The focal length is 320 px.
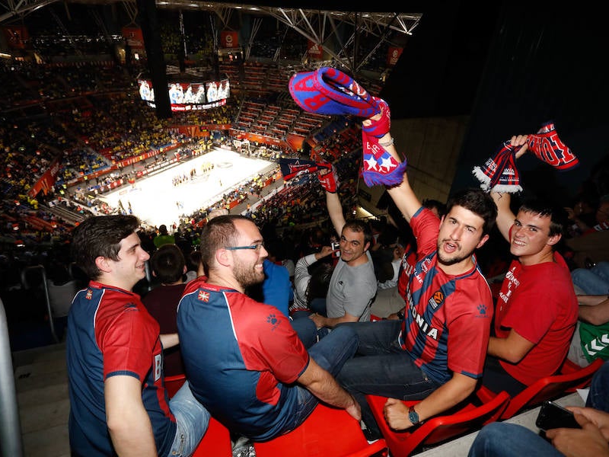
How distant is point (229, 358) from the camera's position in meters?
1.91

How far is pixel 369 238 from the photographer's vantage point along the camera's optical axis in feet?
11.8

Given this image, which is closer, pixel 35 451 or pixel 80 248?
pixel 80 248

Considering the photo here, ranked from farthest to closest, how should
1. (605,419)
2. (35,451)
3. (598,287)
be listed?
(598,287)
(35,451)
(605,419)

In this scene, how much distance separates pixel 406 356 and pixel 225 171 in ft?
88.4

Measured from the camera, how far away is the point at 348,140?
30.0m

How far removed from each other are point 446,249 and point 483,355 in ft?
2.42

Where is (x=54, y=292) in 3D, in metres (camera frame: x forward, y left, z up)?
(5.28, 4.00, -1.03)

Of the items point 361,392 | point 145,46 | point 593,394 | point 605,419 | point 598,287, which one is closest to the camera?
point 605,419

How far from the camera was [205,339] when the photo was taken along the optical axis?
77.0 inches

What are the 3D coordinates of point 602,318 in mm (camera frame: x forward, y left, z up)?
(2597, -2564, -775)

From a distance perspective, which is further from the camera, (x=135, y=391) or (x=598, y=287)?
(x=598, y=287)

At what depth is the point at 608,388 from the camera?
6.20ft

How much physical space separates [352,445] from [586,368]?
186 cm

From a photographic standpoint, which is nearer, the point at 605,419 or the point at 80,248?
the point at 605,419

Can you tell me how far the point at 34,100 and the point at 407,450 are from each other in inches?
1361

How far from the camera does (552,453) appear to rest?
148 cm

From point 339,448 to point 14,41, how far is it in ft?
126

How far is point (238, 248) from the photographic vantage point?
2.26 meters

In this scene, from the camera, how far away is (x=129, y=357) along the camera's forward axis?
1.91 meters

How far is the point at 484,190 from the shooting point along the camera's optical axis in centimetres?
317

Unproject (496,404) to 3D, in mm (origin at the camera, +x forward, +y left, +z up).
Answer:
(1967, -1232, -1128)

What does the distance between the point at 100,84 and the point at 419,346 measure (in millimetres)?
37485
